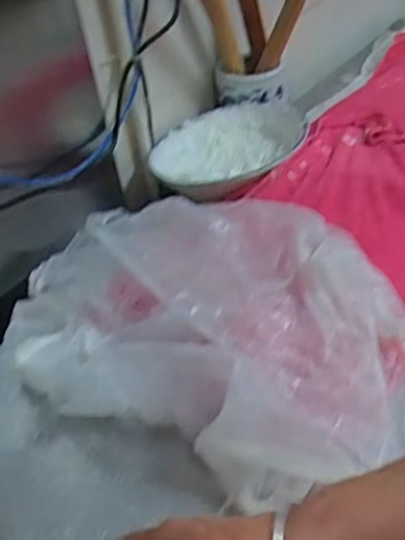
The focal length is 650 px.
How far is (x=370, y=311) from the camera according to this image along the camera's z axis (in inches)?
23.50

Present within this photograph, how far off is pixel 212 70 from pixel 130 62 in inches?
7.20

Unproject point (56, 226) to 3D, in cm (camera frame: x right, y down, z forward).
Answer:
(-17.3, -5.1, 77.6)

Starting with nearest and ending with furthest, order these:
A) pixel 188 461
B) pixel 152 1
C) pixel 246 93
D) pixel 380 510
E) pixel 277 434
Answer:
1. pixel 380 510
2. pixel 277 434
3. pixel 188 461
4. pixel 152 1
5. pixel 246 93

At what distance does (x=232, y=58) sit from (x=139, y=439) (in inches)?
22.68

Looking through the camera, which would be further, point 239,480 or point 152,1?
point 152,1

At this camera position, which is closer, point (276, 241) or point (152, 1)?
point (276, 241)

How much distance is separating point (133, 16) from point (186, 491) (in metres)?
0.538

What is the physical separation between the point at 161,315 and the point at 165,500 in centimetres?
16.2

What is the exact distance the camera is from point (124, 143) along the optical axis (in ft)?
2.791

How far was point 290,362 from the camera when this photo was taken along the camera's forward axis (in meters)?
0.562

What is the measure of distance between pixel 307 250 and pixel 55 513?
32.4cm

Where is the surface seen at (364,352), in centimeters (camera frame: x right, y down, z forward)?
(14.6, 7.5, 57.9)

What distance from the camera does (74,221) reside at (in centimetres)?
79.5

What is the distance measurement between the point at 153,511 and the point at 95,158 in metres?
0.409

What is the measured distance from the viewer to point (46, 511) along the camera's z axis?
1.875 feet

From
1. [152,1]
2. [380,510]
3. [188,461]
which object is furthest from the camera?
[152,1]

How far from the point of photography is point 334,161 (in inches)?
30.80

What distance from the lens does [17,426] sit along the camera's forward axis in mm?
654

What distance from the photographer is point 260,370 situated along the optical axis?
549 millimetres

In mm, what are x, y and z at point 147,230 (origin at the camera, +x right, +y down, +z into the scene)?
(-56, -40, 668)

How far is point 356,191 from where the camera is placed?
0.695m

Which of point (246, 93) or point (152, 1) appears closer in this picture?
point (152, 1)
